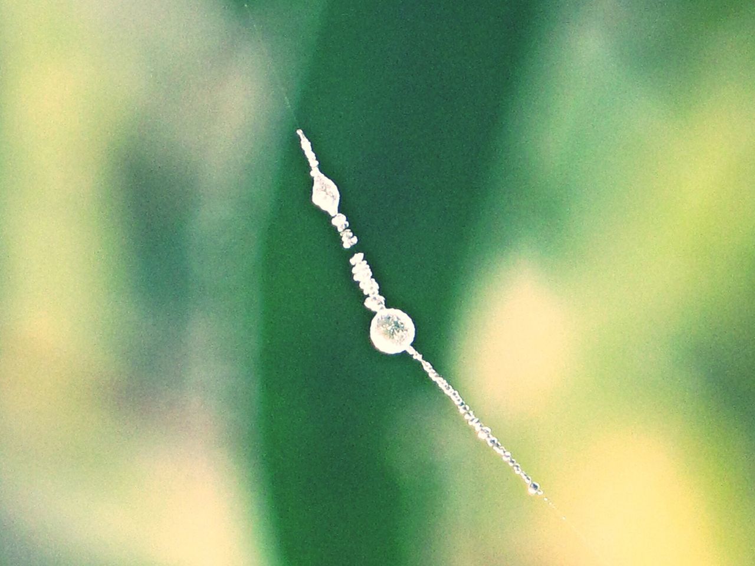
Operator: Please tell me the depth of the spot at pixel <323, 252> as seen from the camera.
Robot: It's roughly 4.6 cm from the lens.
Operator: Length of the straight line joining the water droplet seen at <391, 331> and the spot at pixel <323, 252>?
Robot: About 0.5 cm, straight-line.
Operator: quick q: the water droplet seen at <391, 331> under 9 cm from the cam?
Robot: yes
